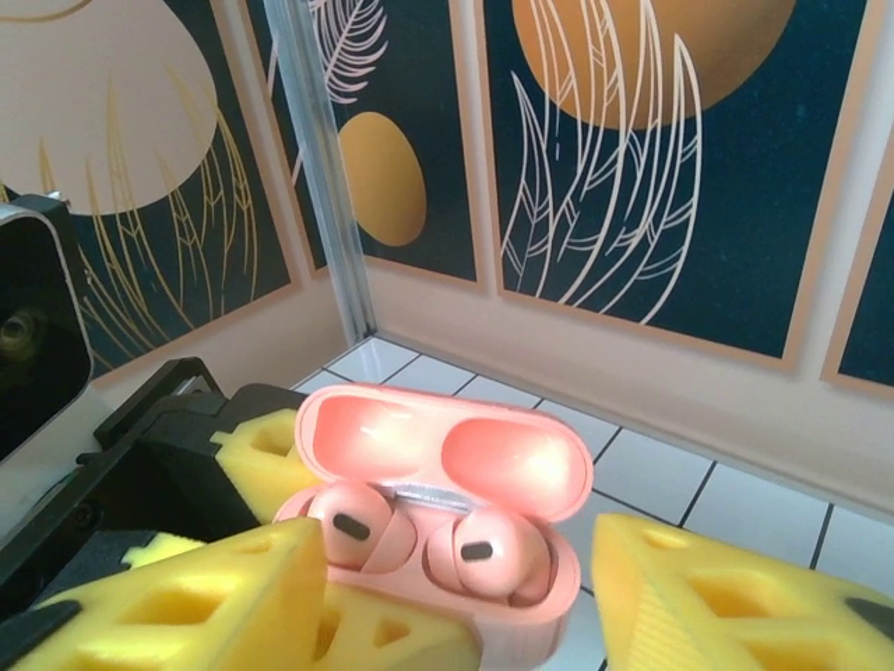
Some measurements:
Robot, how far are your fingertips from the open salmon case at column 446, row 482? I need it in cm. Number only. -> 1.9
